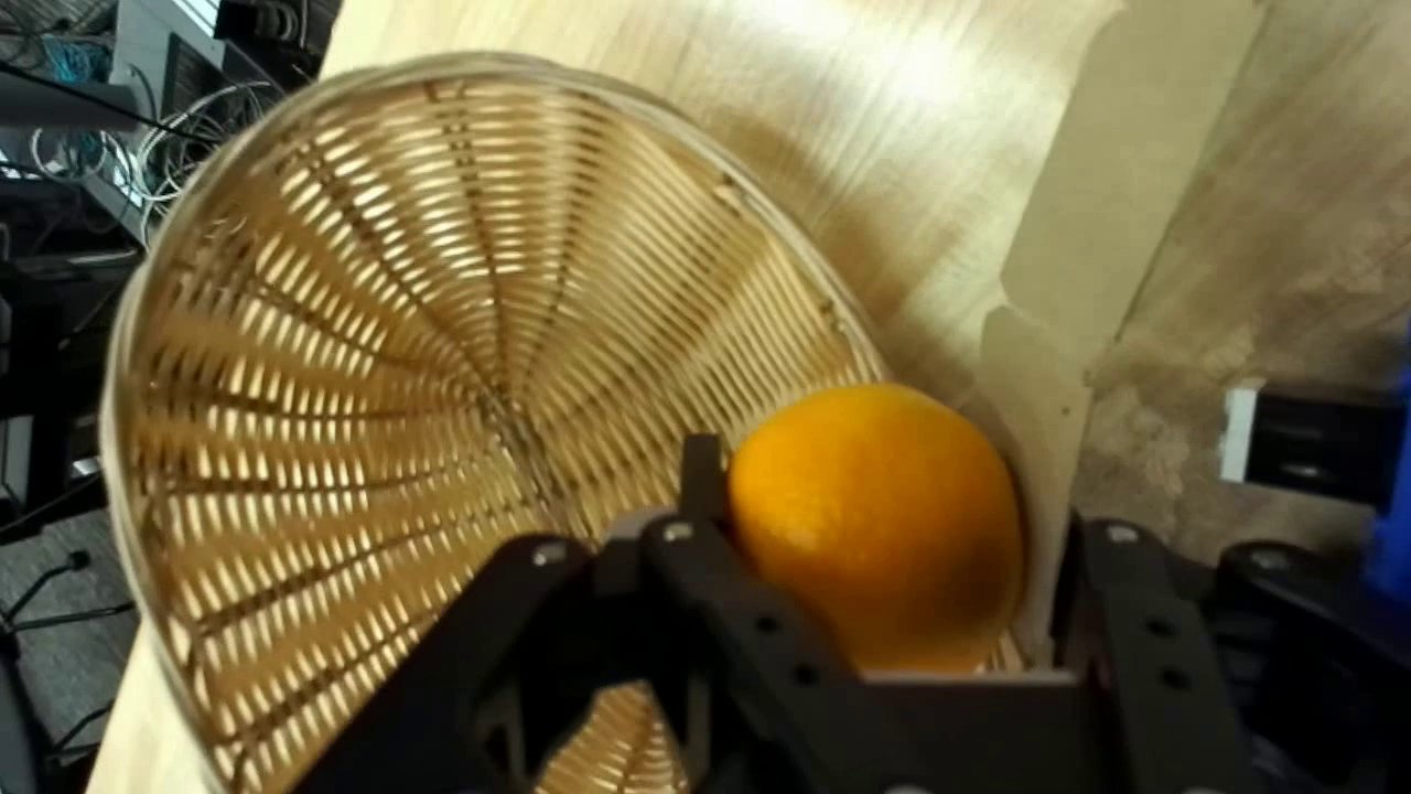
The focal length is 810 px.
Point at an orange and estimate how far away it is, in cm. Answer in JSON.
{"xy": [874, 505], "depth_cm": 12.6}
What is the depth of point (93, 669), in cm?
275.1
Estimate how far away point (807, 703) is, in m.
0.081
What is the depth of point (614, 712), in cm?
23.8
